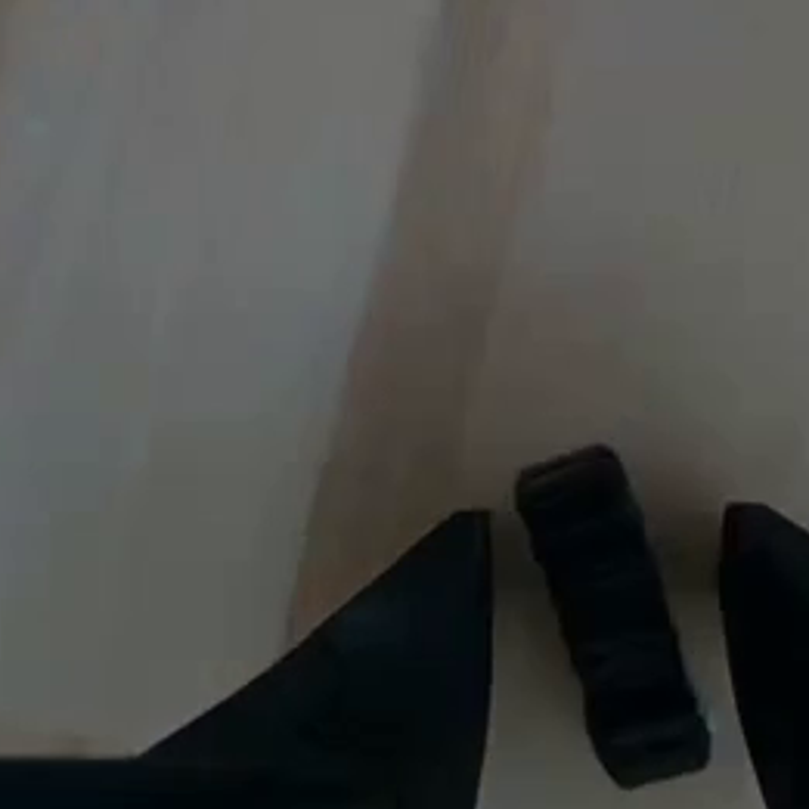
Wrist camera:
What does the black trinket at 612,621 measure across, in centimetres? A gripper closing on the black trinket at 612,621 needs an opening of about 1.1 centimetres.
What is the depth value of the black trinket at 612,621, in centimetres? The black trinket at 612,621 has a depth from the camera of 10.1 centimetres.
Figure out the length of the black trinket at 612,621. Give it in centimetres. The real-world length of the black trinket at 612,621 comes to approximately 3.5 centimetres.
